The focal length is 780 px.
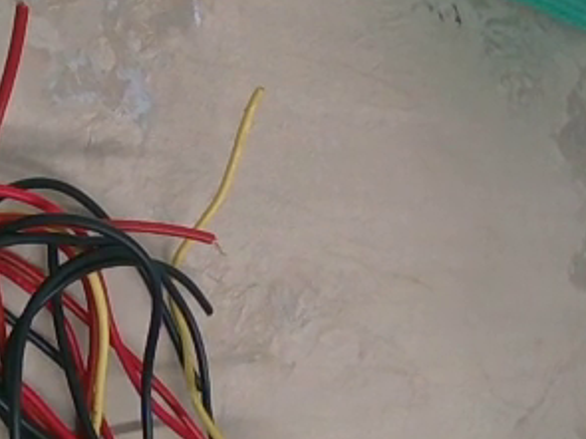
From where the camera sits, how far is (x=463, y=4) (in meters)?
0.421

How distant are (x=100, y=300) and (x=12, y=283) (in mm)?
27

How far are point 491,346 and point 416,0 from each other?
0.630 feet

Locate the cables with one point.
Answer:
[46,392]

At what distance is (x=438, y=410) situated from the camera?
0.405 m

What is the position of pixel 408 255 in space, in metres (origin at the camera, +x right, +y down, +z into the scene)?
(0.054, 0.017, 0.383)

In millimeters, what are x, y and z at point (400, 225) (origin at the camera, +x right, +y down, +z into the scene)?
(50, 3, 379)

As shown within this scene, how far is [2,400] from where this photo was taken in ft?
0.687

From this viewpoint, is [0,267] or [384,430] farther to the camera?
[384,430]

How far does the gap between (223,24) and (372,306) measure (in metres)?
0.148

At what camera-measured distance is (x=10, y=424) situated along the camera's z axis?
207 millimetres

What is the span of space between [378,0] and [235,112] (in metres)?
0.109

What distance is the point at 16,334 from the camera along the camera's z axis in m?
0.201

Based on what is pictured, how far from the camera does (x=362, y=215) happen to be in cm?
35.7

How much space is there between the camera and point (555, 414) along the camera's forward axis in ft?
1.665

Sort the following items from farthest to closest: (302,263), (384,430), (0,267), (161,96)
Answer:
(384,430)
(302,263)
(161,96)
(0,267)

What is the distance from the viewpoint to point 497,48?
1.467 feet

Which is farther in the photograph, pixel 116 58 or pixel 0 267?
pixel 116 58
